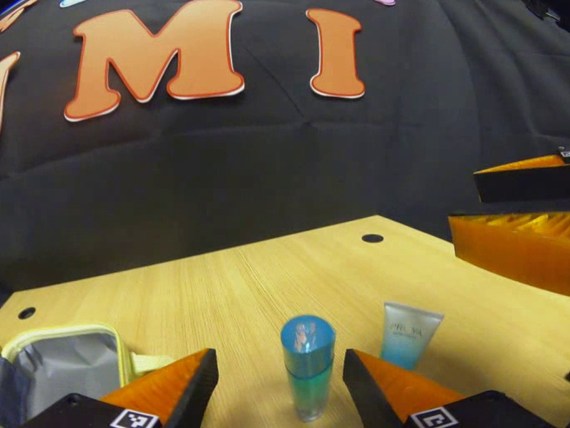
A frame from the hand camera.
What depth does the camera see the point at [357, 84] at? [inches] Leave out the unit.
24.8
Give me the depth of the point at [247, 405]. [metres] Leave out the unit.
0.227
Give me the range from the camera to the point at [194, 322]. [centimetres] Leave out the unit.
39.5
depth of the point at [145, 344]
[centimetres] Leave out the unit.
33.6
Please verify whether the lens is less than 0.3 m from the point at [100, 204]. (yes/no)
No.
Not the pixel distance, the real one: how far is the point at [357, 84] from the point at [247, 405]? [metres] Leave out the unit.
0.804
